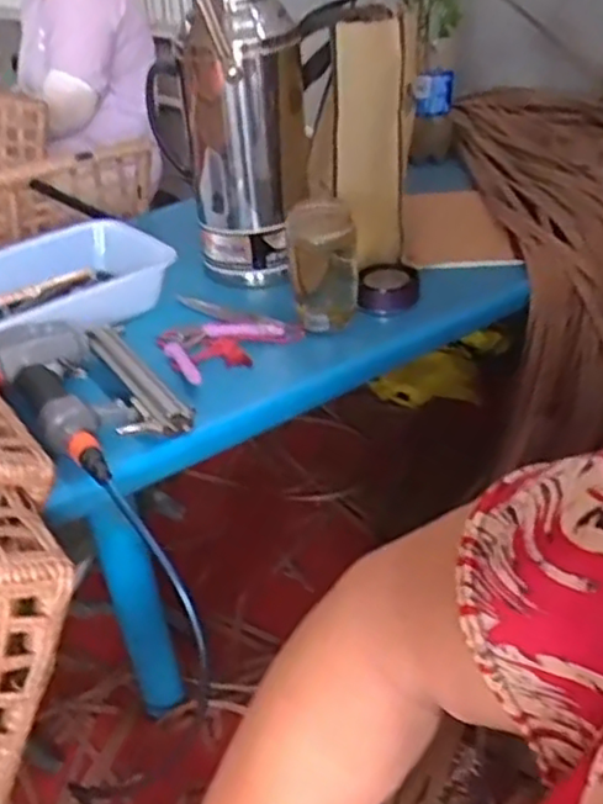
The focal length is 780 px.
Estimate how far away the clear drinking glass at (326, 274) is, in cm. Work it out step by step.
Opposite edges: (317, 198), (330, 332)
Physical span across the view ≈ 15.3 cm
Apparent span = √((330 − 317)² + (332 − 198)²) = 135 px
Depth = focal length × physical span / apparent span = 780 × 15.3 / 135 = 88.4 cm
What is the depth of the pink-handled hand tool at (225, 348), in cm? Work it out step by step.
Opposite edges: (169, 360), (303, 334)
Physical span across the view ≈ 16.2 cm
Apparent span = √((303 − 169)² + (360 − 334)²) = 136 px
Depth = focal length × physical span / apparent span = 780 × 16.2 / 136 = 92.9 cm
